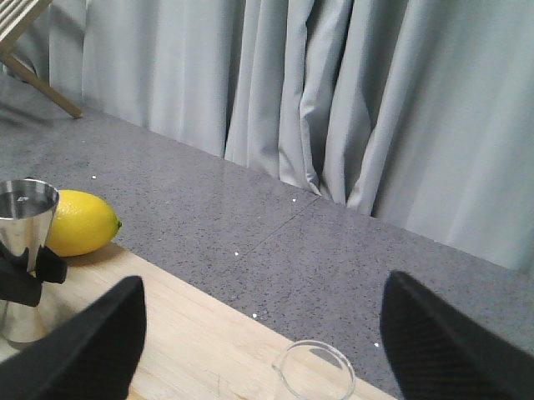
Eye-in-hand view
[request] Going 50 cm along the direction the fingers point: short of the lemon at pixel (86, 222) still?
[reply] no
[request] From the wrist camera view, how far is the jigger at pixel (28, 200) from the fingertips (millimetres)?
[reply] 241 mm
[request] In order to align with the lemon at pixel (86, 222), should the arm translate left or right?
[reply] left
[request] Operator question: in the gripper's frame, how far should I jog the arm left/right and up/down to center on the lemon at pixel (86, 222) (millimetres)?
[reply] 169 mm left, 92 mm down
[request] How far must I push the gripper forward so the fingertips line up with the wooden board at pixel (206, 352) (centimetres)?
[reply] 16.7 cm
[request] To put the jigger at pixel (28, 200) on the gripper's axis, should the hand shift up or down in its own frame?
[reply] down
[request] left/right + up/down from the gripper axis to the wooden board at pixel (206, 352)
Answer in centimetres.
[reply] 4.9 cm left, 16.7 cm down
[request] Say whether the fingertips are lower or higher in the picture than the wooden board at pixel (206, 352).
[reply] higher
